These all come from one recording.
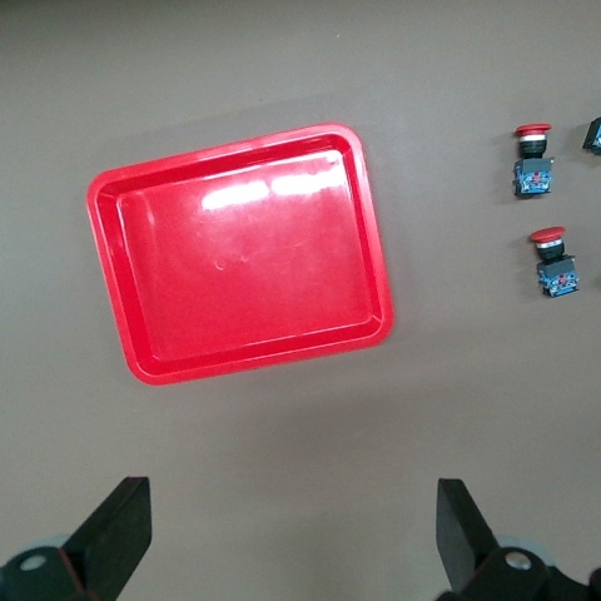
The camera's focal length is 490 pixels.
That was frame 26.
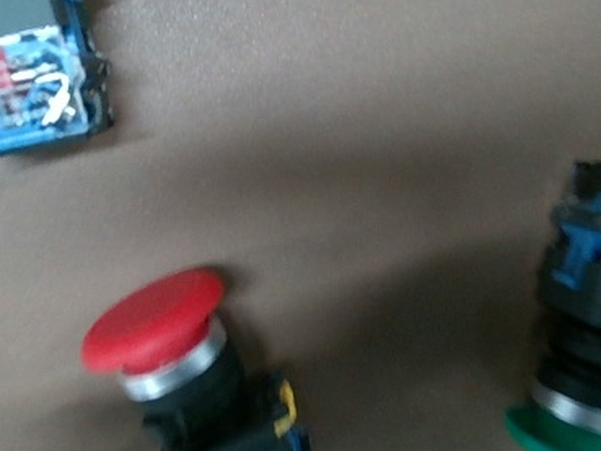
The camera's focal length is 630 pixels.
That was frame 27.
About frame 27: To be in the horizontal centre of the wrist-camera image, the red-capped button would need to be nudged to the right.
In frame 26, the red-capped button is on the right.
